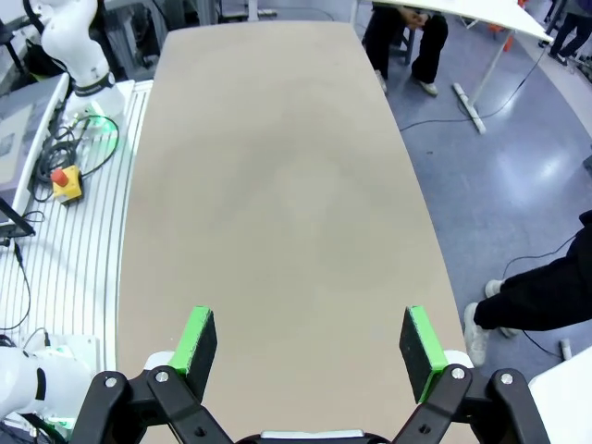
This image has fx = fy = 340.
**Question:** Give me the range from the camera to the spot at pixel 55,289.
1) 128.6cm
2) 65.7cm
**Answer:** 2

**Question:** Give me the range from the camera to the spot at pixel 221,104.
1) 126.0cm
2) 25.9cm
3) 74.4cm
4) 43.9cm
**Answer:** 3

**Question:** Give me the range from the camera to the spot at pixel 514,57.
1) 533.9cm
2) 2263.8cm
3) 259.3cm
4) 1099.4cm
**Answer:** 3

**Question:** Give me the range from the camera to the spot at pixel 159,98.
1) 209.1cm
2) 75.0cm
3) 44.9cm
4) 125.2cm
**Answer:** 2

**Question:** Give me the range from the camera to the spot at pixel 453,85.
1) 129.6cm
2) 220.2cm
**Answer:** 2

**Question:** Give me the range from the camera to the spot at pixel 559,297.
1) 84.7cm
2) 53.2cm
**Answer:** 1

